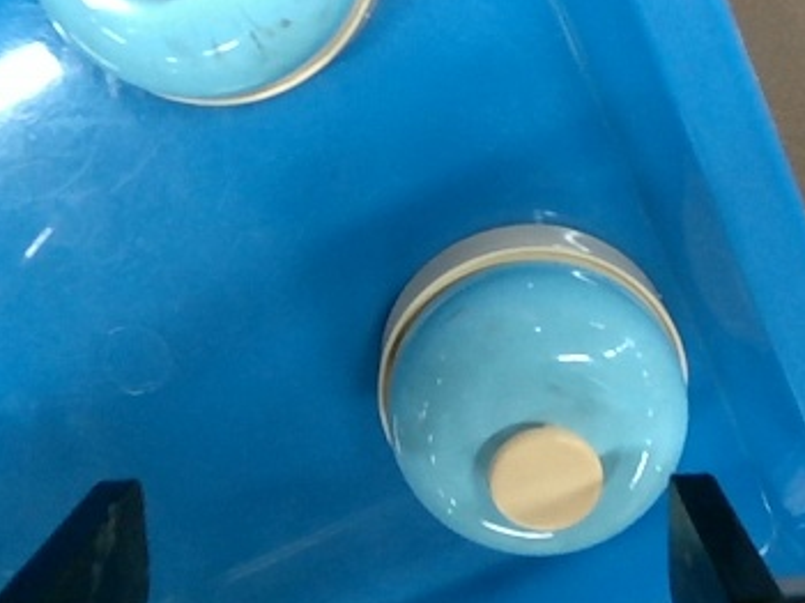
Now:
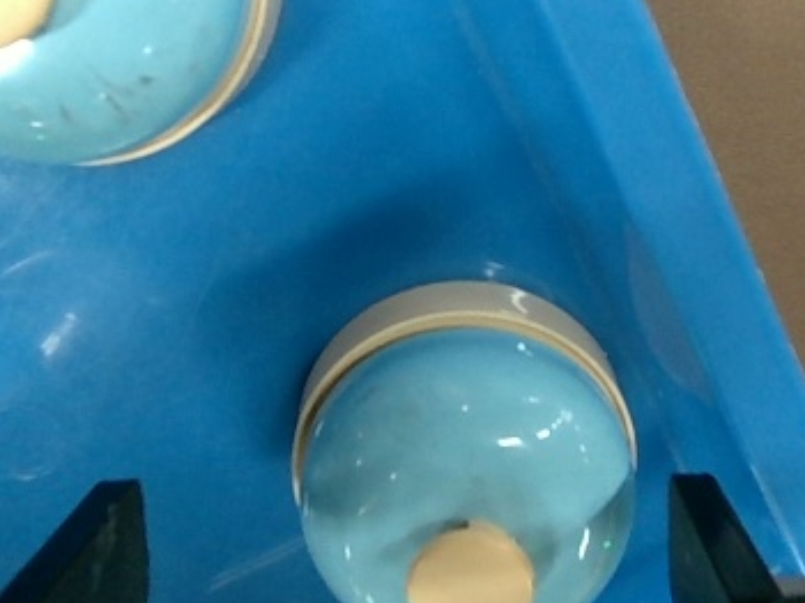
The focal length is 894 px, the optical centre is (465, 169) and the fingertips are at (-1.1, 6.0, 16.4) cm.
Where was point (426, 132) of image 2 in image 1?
[510, 89]
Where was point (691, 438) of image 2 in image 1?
[737, 376]
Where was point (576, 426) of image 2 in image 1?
[638, 353]
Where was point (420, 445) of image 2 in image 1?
[498, 360]
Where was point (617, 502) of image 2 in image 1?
[672, 420]
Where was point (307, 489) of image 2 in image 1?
[392, 403]
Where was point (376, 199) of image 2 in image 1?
[460, 148]
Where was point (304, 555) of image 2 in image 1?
[387, 467]
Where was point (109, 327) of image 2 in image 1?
[218, 257]
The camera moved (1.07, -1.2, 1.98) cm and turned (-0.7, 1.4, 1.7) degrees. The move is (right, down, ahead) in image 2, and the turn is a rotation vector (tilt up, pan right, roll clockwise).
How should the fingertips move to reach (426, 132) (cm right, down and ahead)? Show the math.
Same point in image 1: (510, 89)
Lens distortion: small
Without the rotation = (510, 89) rotated by (0.7, -1.4, -1.7) degrees = (486, 77)
Disparity in x = 486 - 426 = 60 px
Pixels from centre = 486 - 465 = 21 px
Depth = (focal length * move right - pixels from centre * move ahead) / disparity = (894 * 1.07 - 21 * 1.98) / 60 = (956.58 - 41.58) / 60 = 915 / 60 = 15.2 cm
Right of the camera = (x - centre x) * depth / focal length = (426 - 465) * 15.2 / 894 = -0.7 cm
Down from the camera = (y - centre y) * depth / focal length = (132 - 169) * 15.2 / 894 = -0.6 cm
Offset = (right, down, depth) - fingertips = (-0.7, -0.6, 15.2) - (-1.1, 6.0, 16.4) = (0.4, -6.6, -1.2) cm
Would closing now pinch that exact spot? no
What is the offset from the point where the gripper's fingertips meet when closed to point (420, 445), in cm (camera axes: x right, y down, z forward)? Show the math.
Same point in image 1: (498, 360)
Lens distortion: small
Without the rotation = (498, 360) rotated by (0.7, -1.4, -1.7) degrees = (482, 348)
Disparity in y = 348 - 445 = -97 px
Pixels from centre = 348 - 169 = 179 px
Depth = (focal length * move down - pixels from centre * move ahead) / disparity = (894 * (-1.2) - 179 * 1.98) / (-97) = (-1072.8 - 354.42) / (-97) = -1427.22 / (-97) = 14.7 cm
Right of the camera = (x - centre x) * depth / focal length = (420 - 465) * 14.7 / 894 = -0.7 cm
Down from the camera = (y - centre y) * depth / focal length = (445 - 169) * 14.7 / 894 = 4.5 cm
Offset = (right, down, depth) - fingertips = (-0.7, 4.5, 14.7) - (-1.1, 6.0, 16.4) = (0.4, -1.5, -1.7) cm
Would closing now pinch that exact spot? maybe
